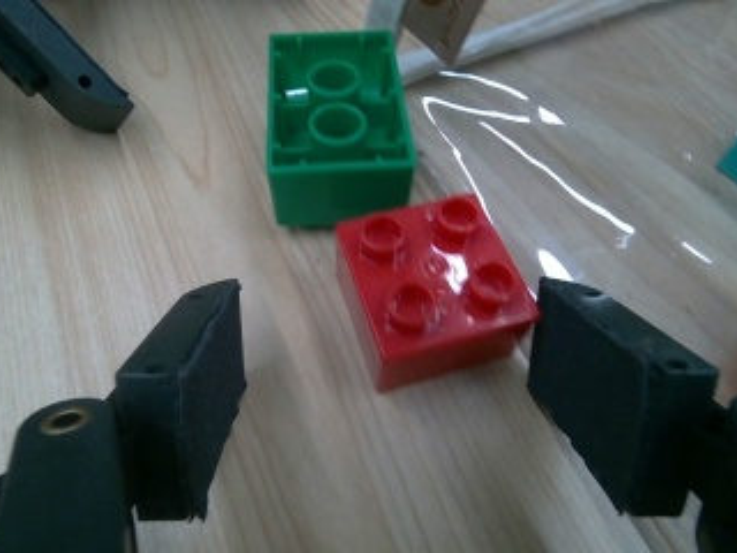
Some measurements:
<question>Could you tell me the width of the red brick seen at (434, 284)? Reply in plain English.</question>
<answer>A grasp on the red brick seen at (434, 284) requires a jaw opening of about 1.2 inches.</answer>
<question>Straight-line distance, the red brick seen at (434, 284) to the green brick seen at (339, 125)? Reply in plain English.</question>
<answer>The red brick seen at (434, 284) and the green brick seen at (339, 125) sit about 1.8 inches from each other.</answer>
